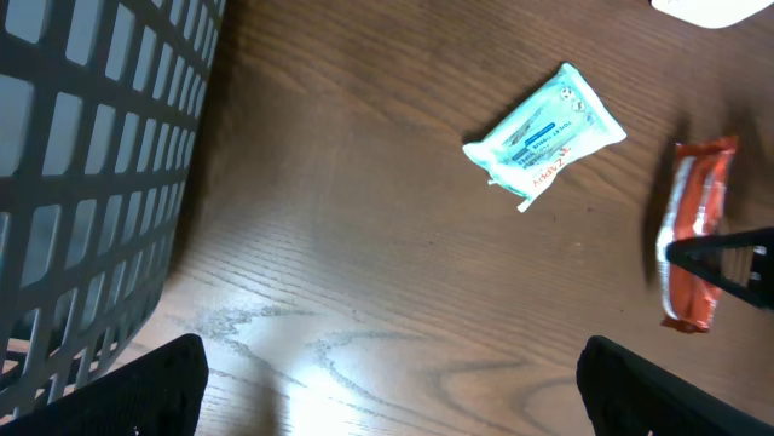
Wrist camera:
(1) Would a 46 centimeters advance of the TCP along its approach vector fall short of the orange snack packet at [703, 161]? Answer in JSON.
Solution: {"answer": false}
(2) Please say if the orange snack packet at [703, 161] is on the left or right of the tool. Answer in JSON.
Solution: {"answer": "right"}
